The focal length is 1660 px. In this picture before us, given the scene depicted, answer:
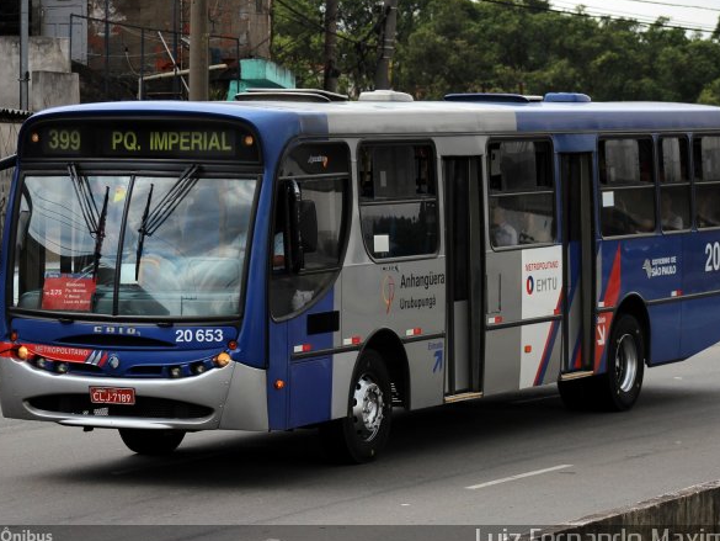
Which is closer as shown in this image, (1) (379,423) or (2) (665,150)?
(1) (379,423)

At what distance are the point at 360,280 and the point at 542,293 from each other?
2979 mm

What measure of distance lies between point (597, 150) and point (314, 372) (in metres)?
5.18

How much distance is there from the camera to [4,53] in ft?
124

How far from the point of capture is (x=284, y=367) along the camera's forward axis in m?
11.6

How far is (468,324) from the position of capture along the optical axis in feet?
46.0

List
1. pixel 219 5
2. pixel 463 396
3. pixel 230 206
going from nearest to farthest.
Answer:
pixel 230 206, pixel 463 396, pixel 219 5

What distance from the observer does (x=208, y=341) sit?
11353 mm

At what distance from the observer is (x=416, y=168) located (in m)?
13.4

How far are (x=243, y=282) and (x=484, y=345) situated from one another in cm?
331

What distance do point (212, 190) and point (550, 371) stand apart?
15.5ft

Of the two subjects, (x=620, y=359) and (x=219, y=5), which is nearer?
(x=620, y=359)

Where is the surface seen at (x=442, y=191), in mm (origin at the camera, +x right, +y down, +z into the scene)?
(677, -647, 13638)

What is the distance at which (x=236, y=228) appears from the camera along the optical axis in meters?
11.5

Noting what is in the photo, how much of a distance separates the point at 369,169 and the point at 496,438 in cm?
302

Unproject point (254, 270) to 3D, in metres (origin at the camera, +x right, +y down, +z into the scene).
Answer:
(-0.72, 0.00, 11.35)

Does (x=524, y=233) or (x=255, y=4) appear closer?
(x=524, y=233)

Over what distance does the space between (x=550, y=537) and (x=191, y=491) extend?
4766mm

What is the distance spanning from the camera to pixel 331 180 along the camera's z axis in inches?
485

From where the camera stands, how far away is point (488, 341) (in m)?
14.1

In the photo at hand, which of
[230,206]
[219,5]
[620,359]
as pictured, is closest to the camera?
[230,206]

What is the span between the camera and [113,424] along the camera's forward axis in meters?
11.5

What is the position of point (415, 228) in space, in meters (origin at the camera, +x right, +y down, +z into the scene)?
(0.44, -0.34, 13.32)
